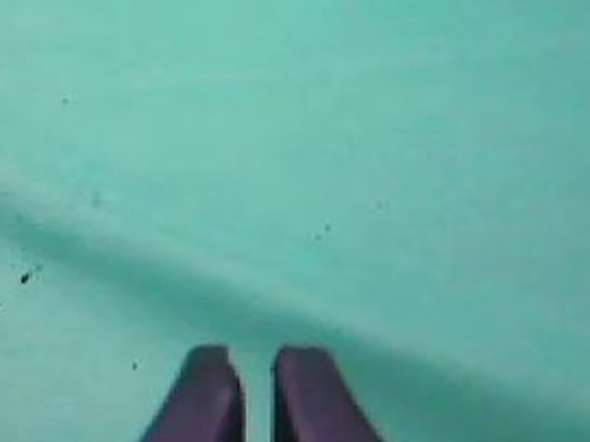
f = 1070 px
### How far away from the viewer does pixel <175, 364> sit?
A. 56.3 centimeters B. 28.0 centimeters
B

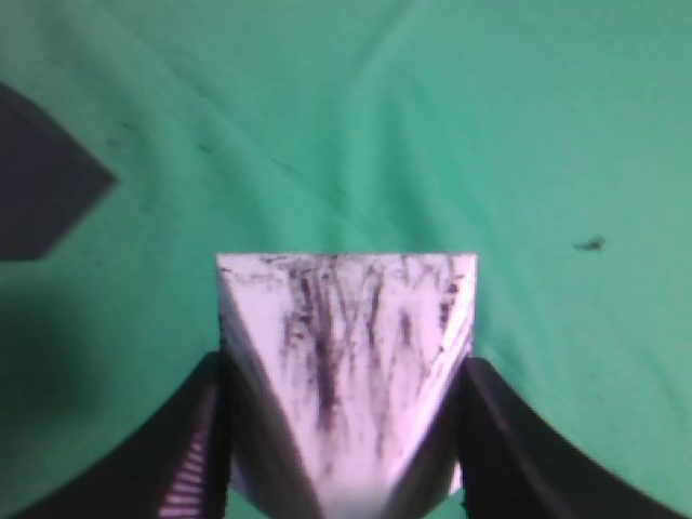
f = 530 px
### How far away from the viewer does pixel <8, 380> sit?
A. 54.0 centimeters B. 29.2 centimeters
B

